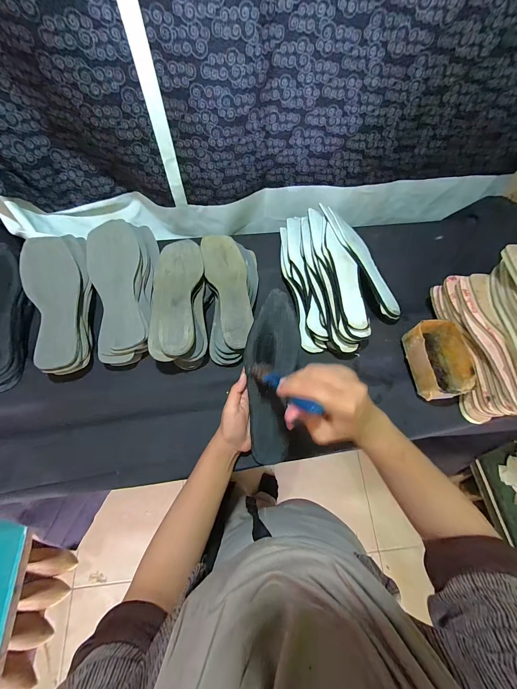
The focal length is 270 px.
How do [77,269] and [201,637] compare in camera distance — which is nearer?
[201,637]

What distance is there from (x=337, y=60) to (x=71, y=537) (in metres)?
1.302

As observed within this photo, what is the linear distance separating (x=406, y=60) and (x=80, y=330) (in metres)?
0.780

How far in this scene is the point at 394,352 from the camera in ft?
1.693

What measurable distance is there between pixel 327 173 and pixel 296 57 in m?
0.247

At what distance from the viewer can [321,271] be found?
19.91 inches

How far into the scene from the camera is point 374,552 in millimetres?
1145

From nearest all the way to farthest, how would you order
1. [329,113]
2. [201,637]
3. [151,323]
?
[201,637] < [151,323] < [329,113]

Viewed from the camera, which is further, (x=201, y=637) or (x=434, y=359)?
(x=434, y=359)

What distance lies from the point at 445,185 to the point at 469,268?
367 mm

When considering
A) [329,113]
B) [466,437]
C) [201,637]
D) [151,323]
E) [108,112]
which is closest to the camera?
[201,637]

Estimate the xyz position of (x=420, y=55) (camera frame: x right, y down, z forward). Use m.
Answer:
(0.304, -0.543, 0.512)

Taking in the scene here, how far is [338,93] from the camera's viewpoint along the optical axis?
55.6 cm

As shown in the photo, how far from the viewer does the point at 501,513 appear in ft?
2.212

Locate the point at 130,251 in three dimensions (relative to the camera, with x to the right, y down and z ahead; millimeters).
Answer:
(-229, -167, 488)

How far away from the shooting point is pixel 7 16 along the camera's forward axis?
38.1cm

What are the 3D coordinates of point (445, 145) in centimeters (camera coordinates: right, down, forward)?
(46.7, -49.8, 68.2)

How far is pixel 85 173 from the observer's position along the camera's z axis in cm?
63.6

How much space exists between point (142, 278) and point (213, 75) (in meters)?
0.373

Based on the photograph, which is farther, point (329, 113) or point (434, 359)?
point (329, 113)

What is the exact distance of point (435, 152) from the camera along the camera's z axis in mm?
694

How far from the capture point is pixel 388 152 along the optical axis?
0.680 meters

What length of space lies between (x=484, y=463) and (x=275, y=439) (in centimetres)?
66.1
